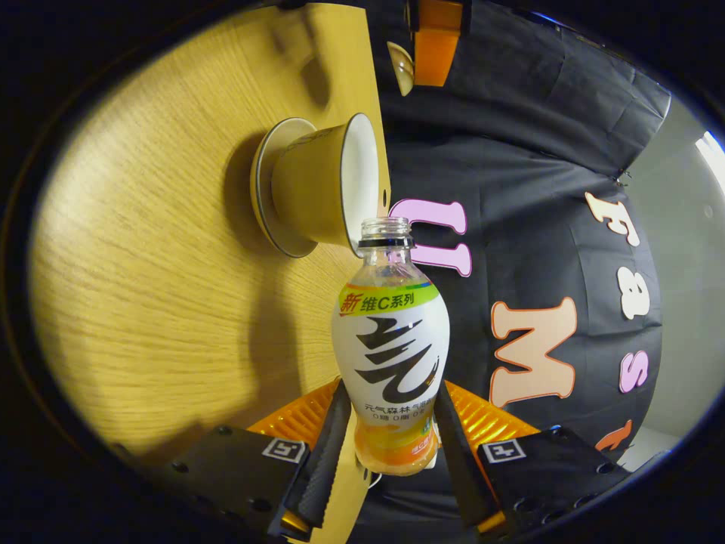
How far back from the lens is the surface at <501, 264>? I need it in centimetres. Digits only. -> 81.3
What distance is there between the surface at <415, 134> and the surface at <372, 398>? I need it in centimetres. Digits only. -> 118.8
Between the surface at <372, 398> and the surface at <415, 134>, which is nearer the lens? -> surface at <372, 398>
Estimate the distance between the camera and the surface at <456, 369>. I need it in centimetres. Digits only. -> 74.6
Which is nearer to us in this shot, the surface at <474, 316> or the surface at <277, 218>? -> surface at <277, 218>
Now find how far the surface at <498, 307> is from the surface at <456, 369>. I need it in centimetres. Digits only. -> 29.5
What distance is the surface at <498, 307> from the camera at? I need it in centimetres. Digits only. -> 74.8
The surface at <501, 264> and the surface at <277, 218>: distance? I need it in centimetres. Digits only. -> 91.5
